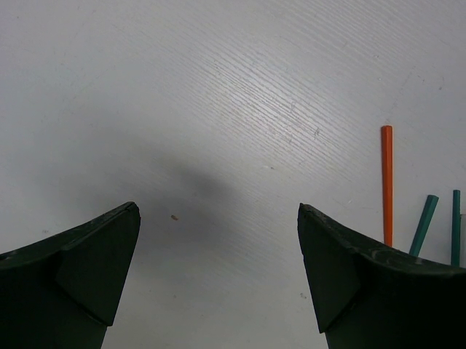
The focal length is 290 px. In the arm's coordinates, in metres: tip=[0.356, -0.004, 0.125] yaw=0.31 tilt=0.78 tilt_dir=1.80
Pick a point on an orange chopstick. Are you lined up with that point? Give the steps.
Orange chopstick: pixel (387, 130)
Going straight down, the gripper lands at: (212, 182)
Offset right in the picture: about 0.157 m
Offset up in the picture: about 0.048 m
Picture right, in the arm's axes = (cos(yaw), sin(yaw)) = (cos(0.31), sin(0.31)) = (0.952, 0.305)
Picture up, in the arm's axes = (-sin(yaw), cos(yaw)) = (-0.305, 0.952)
Move = offset right * picture right + offset up * picture up = 0.157 * (0.952, 0.305) + 0.048 * (-0.305, 0.952) = (0.135, 0.094) m
Target = tip + move = (0.356, -0.004) + (0.135, 0.094) = (0.491, 0.090) m
Distance to move = sqrt(0.135^2 + 0.094^2) = 0.165 m
Lined up (within 0.02 m)? 0.165 >= 0.02, so no
